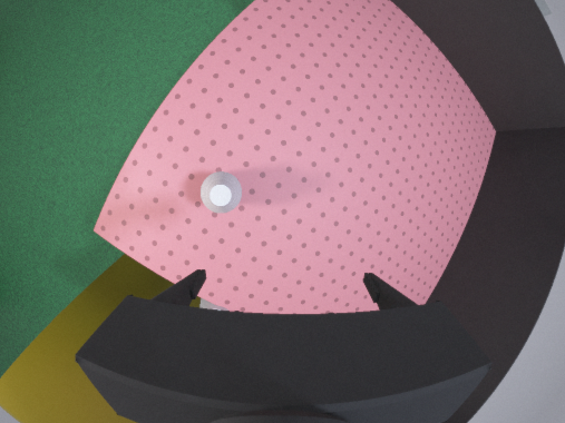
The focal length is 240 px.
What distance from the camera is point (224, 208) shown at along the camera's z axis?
36.9cm

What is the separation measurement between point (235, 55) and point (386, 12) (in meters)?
0.514

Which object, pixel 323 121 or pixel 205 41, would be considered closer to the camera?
pixel 323 121

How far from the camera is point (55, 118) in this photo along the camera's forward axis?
1.031 m

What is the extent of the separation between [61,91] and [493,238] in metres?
2.430

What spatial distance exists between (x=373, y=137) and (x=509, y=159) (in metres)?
0.634

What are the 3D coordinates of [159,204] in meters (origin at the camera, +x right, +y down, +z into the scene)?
(-0.264, -0.014, 0.475)

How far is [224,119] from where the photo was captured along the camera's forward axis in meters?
0.481

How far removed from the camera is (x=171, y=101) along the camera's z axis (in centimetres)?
44.7

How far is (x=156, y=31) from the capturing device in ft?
3.671

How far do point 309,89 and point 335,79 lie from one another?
0.081 meters

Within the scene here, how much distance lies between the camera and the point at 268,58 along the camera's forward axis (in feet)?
1.572

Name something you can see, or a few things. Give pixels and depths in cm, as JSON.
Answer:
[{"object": "bottle", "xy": [221, 192], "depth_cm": 32.6}]

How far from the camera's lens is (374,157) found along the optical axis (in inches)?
22.77

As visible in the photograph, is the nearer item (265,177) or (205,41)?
(265,177)

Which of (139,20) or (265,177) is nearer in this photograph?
(265,177)

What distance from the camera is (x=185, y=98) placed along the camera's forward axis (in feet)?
1.487

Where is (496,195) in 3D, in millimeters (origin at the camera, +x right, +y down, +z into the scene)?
(775, -49, 631)
